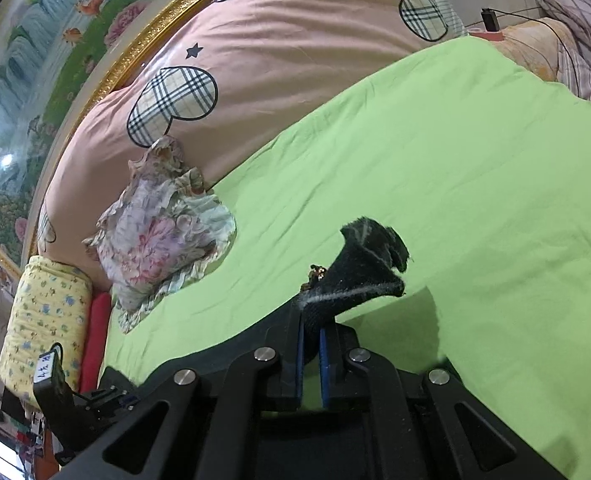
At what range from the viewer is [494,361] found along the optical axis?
133 millimetres

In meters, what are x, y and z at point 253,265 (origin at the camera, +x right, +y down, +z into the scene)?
(-0.066, 0.041, 0.403)

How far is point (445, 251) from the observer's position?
0.215 meters

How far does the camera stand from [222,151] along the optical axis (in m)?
0.542

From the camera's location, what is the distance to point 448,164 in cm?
26.8

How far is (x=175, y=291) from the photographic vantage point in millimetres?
514

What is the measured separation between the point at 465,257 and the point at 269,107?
48.0cm

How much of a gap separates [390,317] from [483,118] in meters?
0.315

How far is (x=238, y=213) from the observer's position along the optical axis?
511 mm

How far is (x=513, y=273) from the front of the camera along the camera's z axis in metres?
0.158

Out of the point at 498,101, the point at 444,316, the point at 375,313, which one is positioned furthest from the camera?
the point at 498,101

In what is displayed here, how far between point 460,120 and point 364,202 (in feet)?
0.659

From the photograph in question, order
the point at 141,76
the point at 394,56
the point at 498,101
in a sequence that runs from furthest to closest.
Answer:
the point at 141,76, the point at 394,56, the point at 498,101

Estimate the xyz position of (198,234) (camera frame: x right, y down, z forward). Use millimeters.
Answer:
(-198, -10, 502)

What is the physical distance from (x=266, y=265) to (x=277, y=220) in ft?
0.270

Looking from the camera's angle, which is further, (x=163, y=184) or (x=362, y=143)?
(x=163, y=184)

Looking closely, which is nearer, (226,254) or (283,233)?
(283,233)

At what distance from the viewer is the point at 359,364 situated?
0.233 ft

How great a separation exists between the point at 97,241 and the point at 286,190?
1.890 ft

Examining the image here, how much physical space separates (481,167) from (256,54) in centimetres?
49.1

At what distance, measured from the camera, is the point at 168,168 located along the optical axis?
50.8 cm

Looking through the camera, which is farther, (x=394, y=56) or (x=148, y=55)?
(x=148, y=55)

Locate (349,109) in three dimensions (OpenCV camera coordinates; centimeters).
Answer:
(10.5, -25.8, 45.6)
